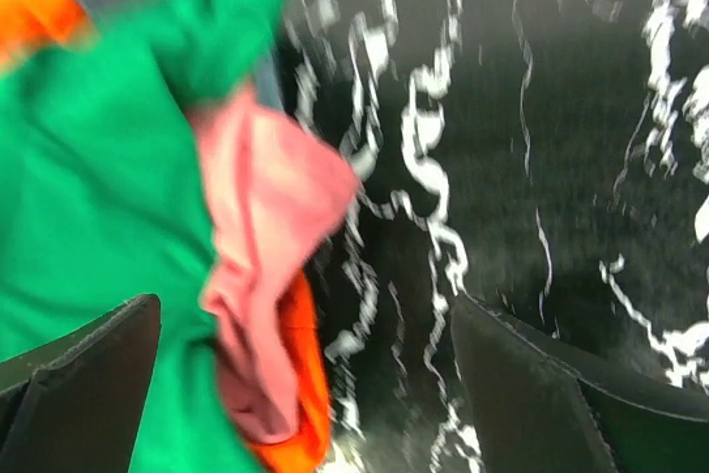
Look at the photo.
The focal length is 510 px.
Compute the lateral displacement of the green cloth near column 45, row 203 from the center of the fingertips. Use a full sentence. Taken left-right from the claw, the green cloth near column 45, row 203 is located 4.9 in left.
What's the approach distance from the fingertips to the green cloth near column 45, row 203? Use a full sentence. In the gripper's forward direction, the gap from the tips to the green cloth near column 45, row 203 measures 3.6 in.
